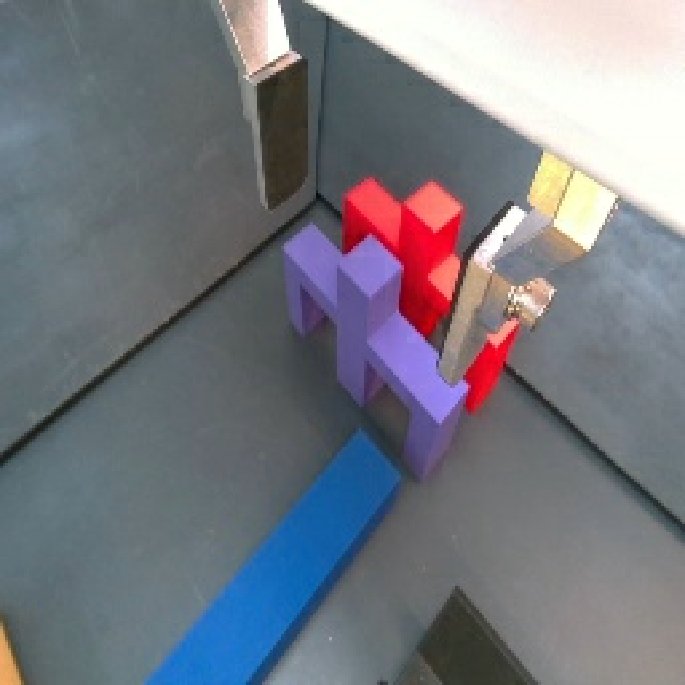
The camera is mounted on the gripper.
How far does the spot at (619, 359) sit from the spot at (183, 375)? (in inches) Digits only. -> 13.1
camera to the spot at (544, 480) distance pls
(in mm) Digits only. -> 304
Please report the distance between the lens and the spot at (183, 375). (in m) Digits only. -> 0.345
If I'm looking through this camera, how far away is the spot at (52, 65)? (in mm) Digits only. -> 305
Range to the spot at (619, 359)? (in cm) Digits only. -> 29.7
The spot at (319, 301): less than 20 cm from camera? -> No
